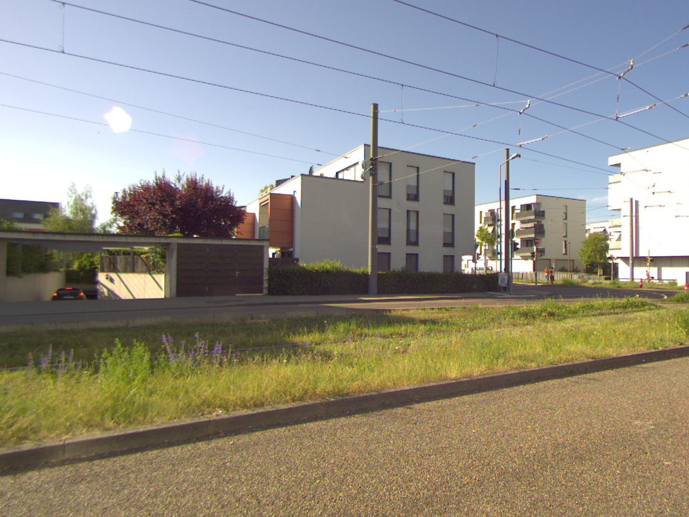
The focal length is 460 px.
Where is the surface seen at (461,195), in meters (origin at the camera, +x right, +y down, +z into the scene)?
(8.61, -4.40, 32.85)

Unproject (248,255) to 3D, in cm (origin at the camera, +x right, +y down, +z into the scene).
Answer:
(-452, -12, 2209)

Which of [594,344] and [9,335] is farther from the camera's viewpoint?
[9,335]

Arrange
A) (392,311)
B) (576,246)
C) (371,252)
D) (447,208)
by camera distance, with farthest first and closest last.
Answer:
(576,246) → (447,208) → (371,252) → (392,311)

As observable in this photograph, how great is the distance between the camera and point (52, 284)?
32.7 metres

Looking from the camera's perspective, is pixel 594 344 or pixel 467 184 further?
pixel 467 184

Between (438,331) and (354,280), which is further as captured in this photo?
(354,280)

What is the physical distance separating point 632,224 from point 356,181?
45433 millimetres

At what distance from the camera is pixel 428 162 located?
31544 millimetres

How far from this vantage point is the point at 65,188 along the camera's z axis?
53.2 metres

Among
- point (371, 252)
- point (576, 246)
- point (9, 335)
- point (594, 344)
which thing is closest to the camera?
point (594, 344)

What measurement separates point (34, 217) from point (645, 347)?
7125 centimetres

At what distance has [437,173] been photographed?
1254 inches

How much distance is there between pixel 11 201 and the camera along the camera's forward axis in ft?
209

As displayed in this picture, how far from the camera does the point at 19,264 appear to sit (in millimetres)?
24613

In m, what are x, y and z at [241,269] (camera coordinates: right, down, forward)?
(-4.83, 0.49, 22.04)

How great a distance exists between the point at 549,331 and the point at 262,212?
942 inches

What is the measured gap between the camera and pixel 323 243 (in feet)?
91.2

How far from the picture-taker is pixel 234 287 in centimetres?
2188

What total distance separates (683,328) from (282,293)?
16.1 meters

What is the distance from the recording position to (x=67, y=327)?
1053 cm

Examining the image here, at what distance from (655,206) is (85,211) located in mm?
66851

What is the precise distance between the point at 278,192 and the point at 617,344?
23.0 m
